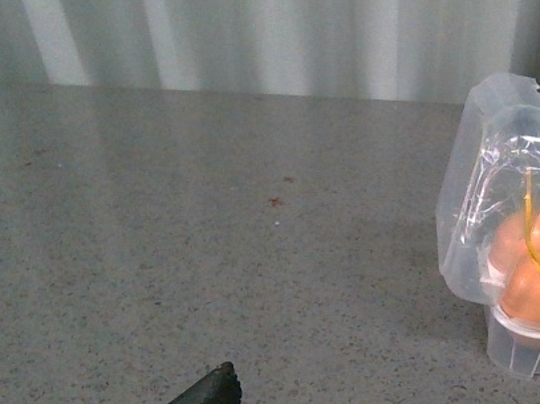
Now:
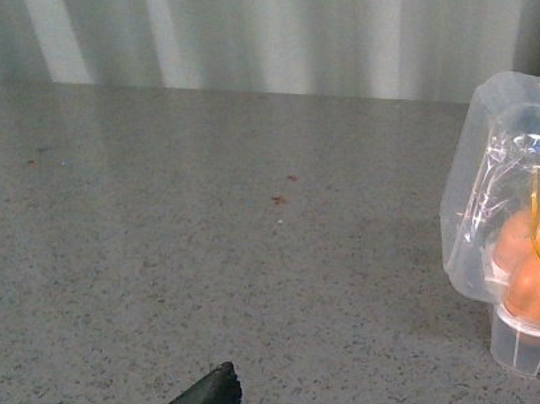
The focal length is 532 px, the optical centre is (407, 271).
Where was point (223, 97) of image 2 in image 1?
[221, 98]
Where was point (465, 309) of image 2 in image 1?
[461, 310]
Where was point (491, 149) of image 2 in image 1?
[484, 150]
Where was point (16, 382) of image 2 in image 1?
[12, 385]
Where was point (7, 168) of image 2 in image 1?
[4, 171]
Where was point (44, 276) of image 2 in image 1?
[41, 278]
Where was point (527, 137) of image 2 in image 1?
[520, 138]
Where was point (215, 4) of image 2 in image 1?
[213, 6]
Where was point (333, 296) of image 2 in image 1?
[330, 297]
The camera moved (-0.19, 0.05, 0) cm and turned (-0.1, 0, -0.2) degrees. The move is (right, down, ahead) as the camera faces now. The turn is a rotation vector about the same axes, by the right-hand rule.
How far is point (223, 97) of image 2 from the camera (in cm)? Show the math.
Same point in image 1: (221, 98)
Lens distortion: small
Corrected for the turn = (221, 98) rotated by (0.1, 0, 0.2) degrees = (222, 96)
Disparity in x = 222 − 223 = -1 px, too small to triangulate
Estimated depth ≈ 73.2 cm
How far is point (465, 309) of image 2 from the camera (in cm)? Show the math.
Same point in image 1: (461, 310)
Lens distortion: small
Corrected for the turn = (461, 310) rotated by (0.1, 0, 0.2) degrees = (461, 309)
Disparity in x = 461 − 465 = -4 px, too small to triangulate
Estimated depth ≈ 32.7 cm
